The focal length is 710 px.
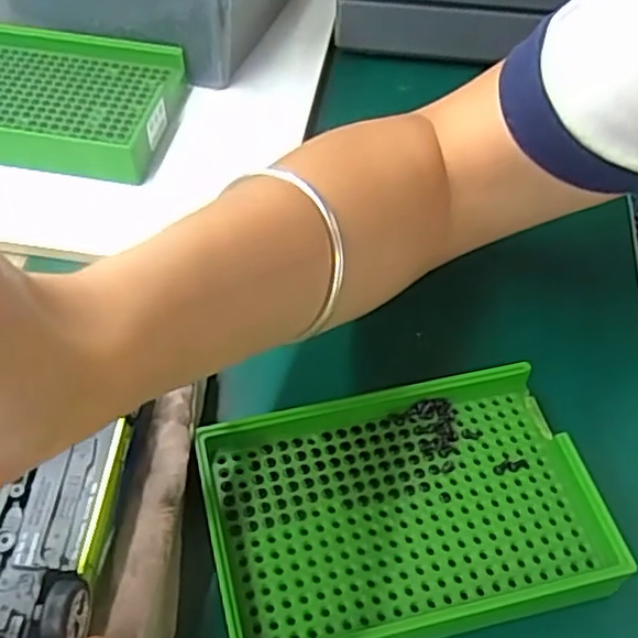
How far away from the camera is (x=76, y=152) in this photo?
1.198 feet

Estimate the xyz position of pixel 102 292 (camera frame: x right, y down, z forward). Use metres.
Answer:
(-0.045, -0.005, 0.149)

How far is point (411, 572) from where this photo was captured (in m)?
0.24

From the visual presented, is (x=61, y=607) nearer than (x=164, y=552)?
Yes

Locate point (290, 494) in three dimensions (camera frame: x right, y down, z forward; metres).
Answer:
(-0.011, 0.065, 0.259)

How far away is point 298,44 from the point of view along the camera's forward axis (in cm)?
46.3

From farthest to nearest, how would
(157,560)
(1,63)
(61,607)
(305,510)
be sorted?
(1,63), (305,510), (157,560), (61,607)

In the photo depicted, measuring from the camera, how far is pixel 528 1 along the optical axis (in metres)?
0.43

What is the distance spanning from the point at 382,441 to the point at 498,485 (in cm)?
4.7

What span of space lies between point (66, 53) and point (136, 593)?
0.33 m

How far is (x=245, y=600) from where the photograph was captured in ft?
0.77

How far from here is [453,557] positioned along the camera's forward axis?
0.25m

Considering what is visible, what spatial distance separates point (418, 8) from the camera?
44.5 centimetres

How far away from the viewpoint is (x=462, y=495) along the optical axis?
262 millimetres

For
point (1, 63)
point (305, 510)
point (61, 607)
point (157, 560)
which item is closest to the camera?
point (61, 607)

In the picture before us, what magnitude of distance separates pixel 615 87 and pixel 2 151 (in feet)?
0.96

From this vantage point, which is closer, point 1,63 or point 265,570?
point 265,570

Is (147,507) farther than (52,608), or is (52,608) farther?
(147,507)

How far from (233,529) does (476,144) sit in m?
0.17

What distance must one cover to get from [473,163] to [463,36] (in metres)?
0.21

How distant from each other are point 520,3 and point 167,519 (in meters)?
0.36

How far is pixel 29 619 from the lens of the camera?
0.19 m

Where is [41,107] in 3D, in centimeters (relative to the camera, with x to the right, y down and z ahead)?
(-15.0, -11.2, 39.3)
